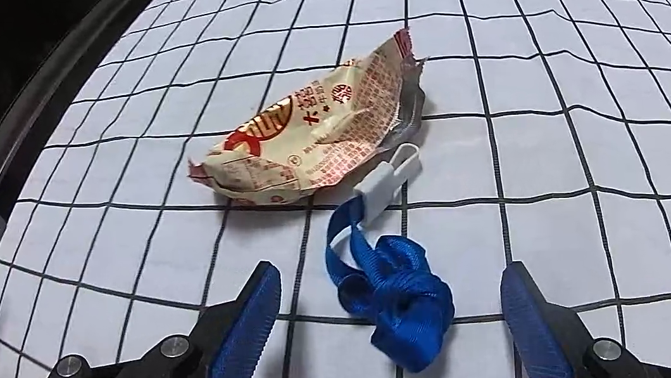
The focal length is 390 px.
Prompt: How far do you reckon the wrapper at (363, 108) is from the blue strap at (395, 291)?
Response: About 8.2 cm

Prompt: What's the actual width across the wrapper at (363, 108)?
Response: About 4.3 cm

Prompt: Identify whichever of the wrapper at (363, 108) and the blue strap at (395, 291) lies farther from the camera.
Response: The wrapper

